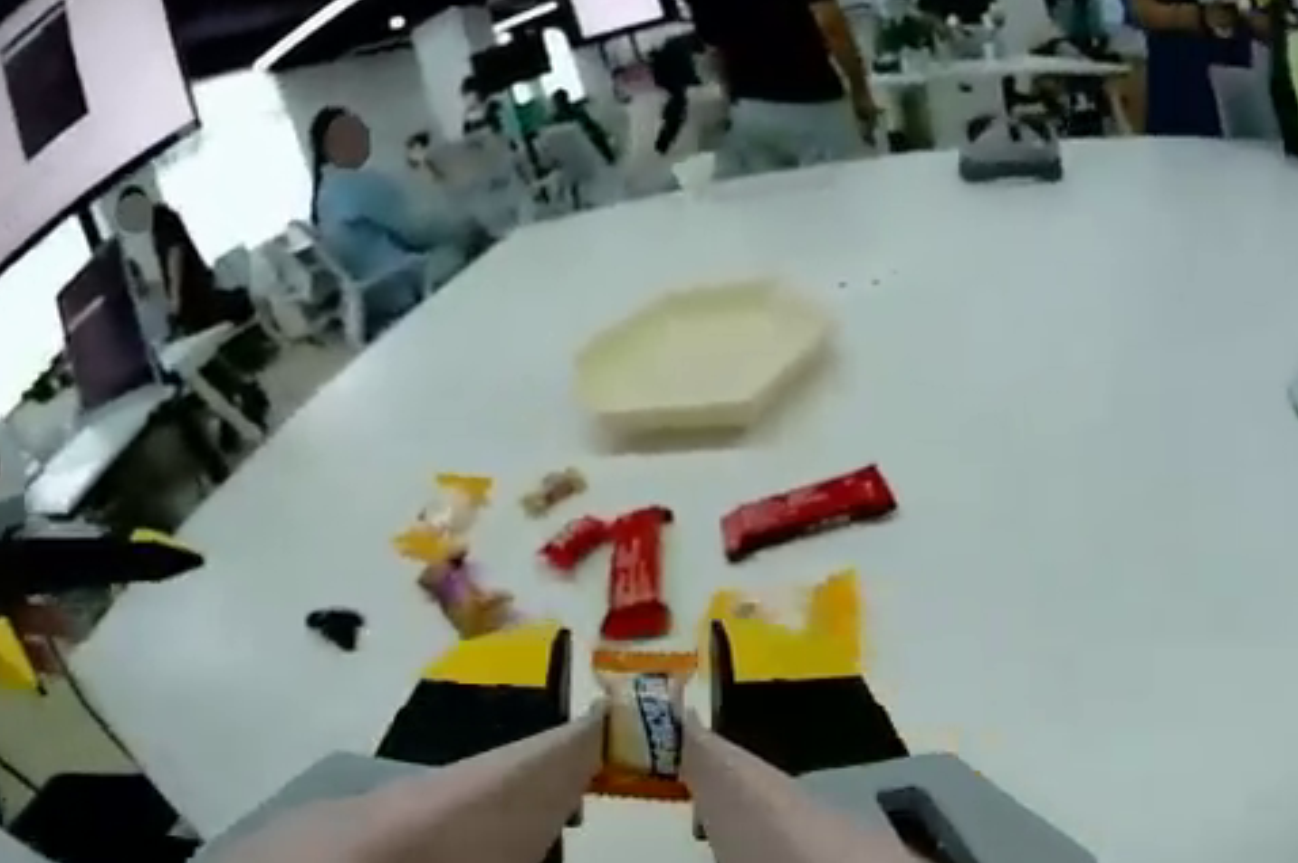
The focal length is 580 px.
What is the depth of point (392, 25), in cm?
520.7
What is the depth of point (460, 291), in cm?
93.3
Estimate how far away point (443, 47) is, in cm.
547.3
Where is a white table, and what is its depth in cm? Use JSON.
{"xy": [1068, 584], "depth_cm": 20.0}
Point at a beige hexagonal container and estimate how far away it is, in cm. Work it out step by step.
Pixel: (699, 356)
Edges: (574, 377), (825, 346)
Size in pixels = √((825 − 574)² + (377 − 346)²) = 253 px
True size ≈ 20.6 cm
Depth = focal length × true size / size in pixels = 580 × 20.6 / 253 = 47.2 cm
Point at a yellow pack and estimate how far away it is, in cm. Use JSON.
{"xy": [446, 514], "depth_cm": 37.2}
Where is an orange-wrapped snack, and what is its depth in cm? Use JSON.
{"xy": [644, 731], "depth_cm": 8.9}
